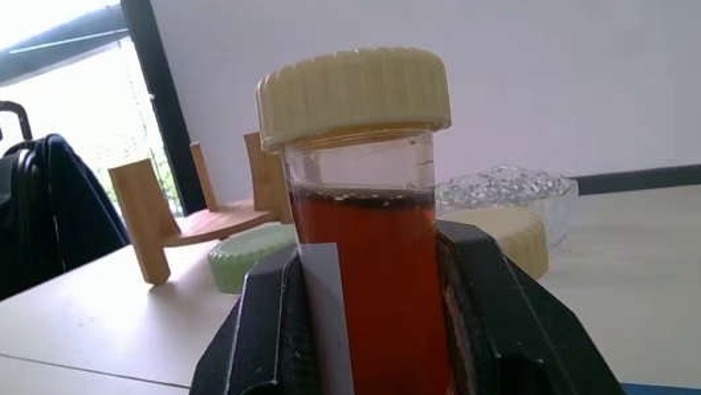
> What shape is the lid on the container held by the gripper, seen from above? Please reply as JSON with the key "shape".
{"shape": "round"}
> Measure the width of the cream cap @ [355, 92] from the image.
approx. 1.2 cm
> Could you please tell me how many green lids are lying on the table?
There is one green lid on the table.
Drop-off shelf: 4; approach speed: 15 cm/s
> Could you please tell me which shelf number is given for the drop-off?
Shelf 4.
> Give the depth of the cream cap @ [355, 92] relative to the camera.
approx. 7.8 cm
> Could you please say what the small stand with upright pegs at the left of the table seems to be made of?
It seems to be wood.
